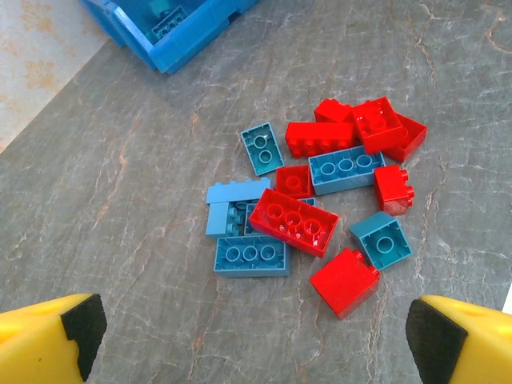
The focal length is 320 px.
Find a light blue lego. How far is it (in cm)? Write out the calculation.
Pixel: (379, 235)
Edge pixels: (368, 216), (393, 263)
Span in pixels = √((393 − 368)² + (263 − 216)²) = 53 px
True span ≈ 4.0 cm
Distance from the camera = focal length × true span / span in pixels = 320 × 4.0 / 53 = 24.2 cm
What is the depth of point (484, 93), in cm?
29.6
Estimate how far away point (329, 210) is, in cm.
28.9
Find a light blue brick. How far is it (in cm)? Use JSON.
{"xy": [250, 190], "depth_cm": 29.1}
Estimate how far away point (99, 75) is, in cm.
56.1
